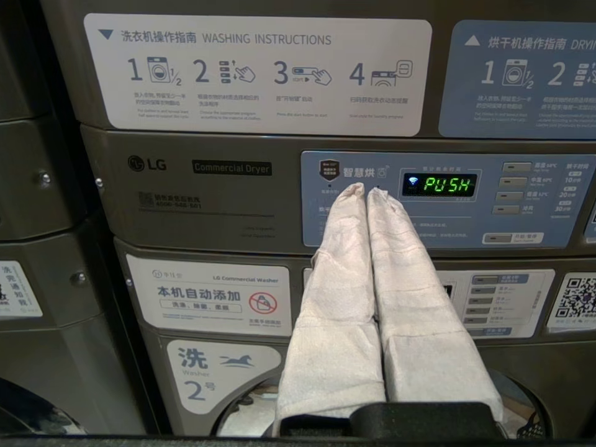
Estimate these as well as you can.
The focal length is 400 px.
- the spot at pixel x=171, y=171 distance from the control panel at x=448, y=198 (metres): 0.267
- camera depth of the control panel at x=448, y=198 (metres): 0.385
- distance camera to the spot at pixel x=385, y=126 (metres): 0.355
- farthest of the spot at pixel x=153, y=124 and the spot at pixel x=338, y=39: spot at pixel x=153, y=124
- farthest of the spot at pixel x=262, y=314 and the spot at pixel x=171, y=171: spot at pixel x=262, y=314
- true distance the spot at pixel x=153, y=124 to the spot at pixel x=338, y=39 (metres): 0.179
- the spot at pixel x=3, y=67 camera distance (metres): 0.397
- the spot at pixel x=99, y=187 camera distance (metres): 0.444
